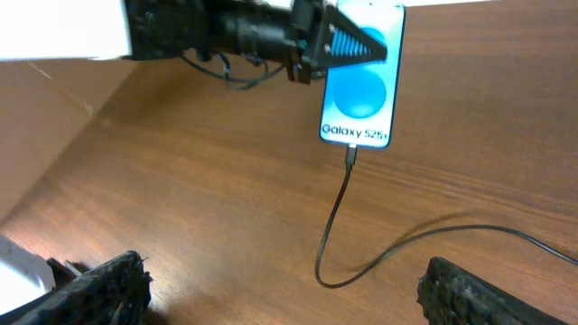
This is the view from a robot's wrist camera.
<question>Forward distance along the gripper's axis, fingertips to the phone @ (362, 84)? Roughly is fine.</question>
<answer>Approx. 25 cm</answer>
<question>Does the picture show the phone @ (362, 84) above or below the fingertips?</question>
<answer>Above</answer>
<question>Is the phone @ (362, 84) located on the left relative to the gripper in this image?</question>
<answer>No</answer>
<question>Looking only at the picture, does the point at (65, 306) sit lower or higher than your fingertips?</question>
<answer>Lower</answer>
